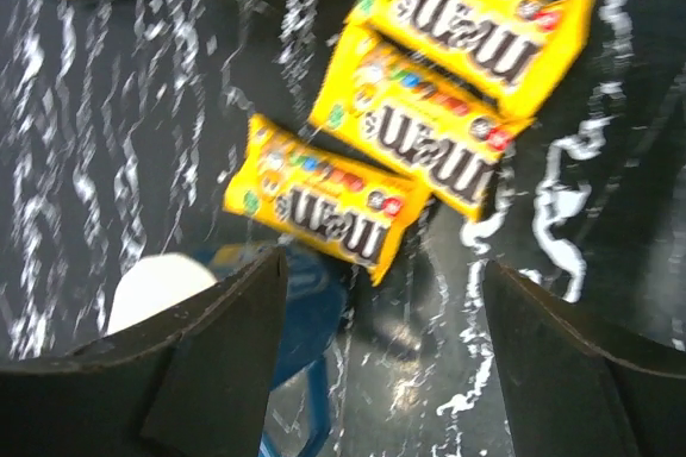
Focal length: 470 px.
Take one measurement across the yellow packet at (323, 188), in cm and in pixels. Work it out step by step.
Actual size ≈ 5.8 cm
Opposite edges: (299, 237), (340, 157)
Apparent size = √((340 − 299)² + (237 − 157)²) = 90 px
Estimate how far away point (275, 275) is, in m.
0.13
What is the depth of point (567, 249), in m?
0.24
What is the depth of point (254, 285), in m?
0.11
